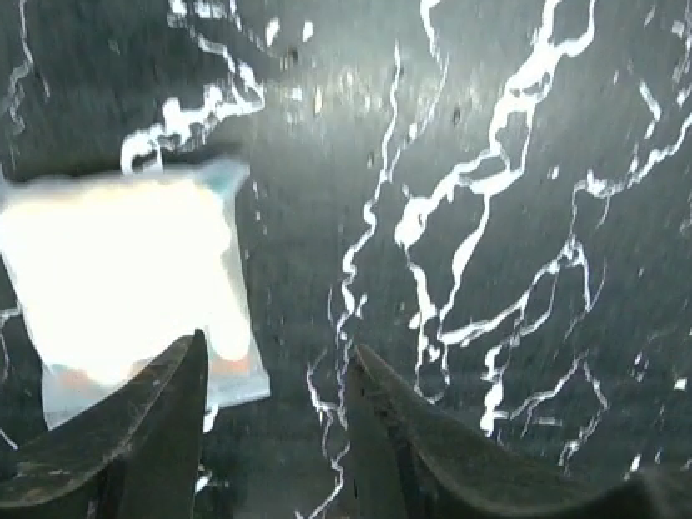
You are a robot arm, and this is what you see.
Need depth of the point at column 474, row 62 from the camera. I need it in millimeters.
232 mm.

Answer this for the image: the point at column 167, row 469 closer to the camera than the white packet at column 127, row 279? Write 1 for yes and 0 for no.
1

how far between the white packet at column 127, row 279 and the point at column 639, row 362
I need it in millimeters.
244 mm.

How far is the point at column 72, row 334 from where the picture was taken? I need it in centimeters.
24.3 cm.

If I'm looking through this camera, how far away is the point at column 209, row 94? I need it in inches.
8.7 in.

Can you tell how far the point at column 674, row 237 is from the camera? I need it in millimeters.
290 mm.

